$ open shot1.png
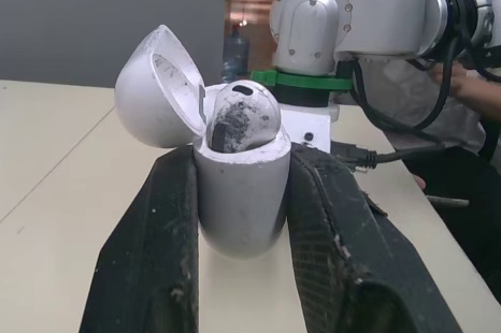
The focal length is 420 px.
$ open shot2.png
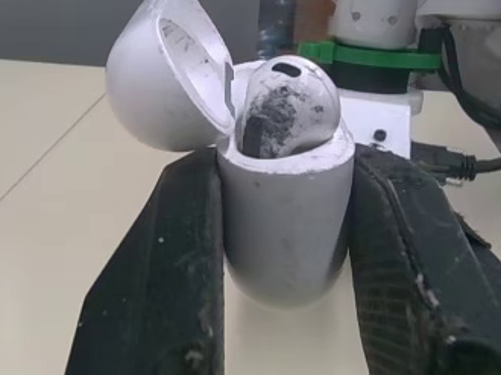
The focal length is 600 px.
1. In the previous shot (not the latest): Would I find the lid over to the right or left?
left
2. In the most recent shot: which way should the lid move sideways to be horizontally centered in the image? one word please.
right
